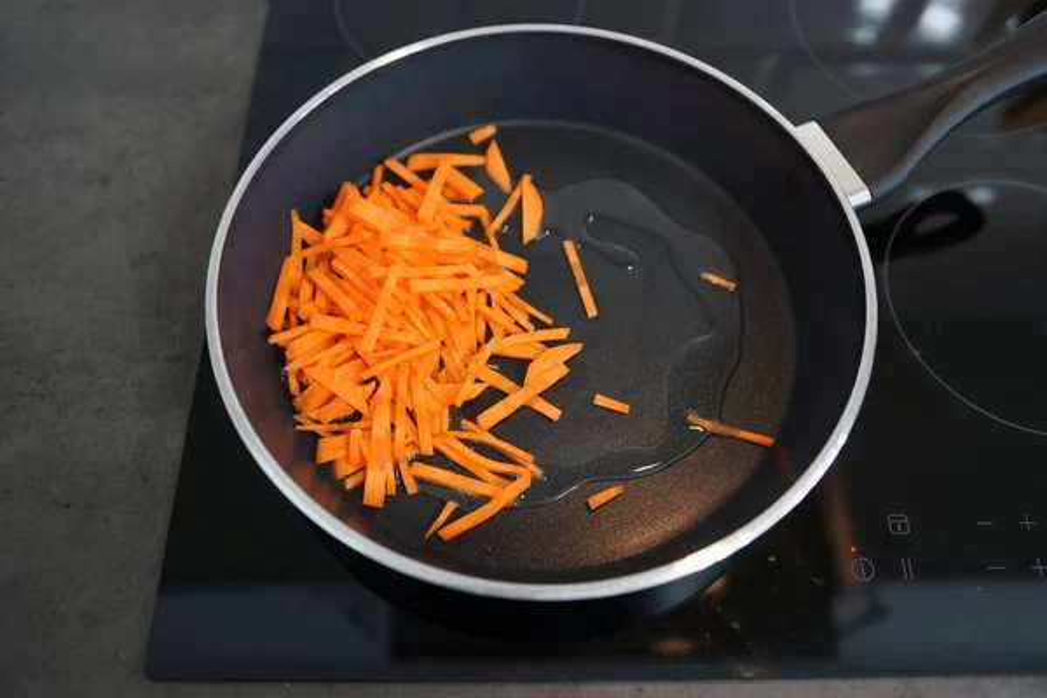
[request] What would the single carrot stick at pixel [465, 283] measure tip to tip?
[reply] 4.8 centimetres.
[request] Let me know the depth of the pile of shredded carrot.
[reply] 56.9 centimetres.
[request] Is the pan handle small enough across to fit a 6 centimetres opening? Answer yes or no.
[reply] Yes.
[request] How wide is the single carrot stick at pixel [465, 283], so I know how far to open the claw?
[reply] 0.5 centimetres.
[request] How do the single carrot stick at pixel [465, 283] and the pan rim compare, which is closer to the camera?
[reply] The pan rim.
